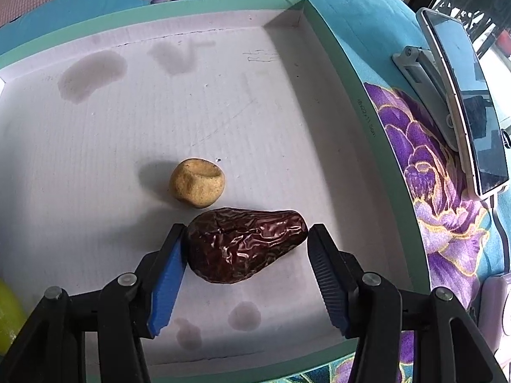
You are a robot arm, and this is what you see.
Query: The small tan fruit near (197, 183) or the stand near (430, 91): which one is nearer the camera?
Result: the small tan fruit
